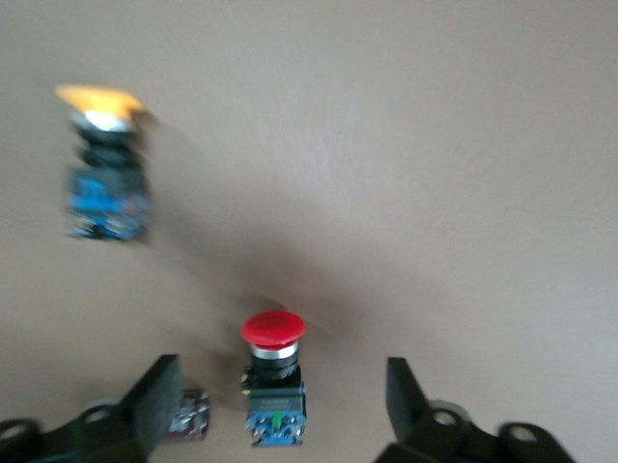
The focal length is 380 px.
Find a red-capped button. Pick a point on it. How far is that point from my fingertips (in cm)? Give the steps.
Where the fingertips would meet: at (286, 368), depth ≈ 16.4 cm
Red-capped button: at (273, 330), depth ≈ 22.4 cm
Ahead = object depth − fingertip depth = 22.4 − 16.4 = 6.0 cm
Right of the fingertips ≈ -1.2 cm
Down from the fingertips ≈ -0.1 cm
Distance = √(ahead² + right² + down²) = √(6.0² + (-1.2)² + (-0.1)²) = 6.1 cm
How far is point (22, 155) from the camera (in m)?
0.227
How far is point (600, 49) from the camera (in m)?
0.236
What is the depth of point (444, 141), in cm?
23.8
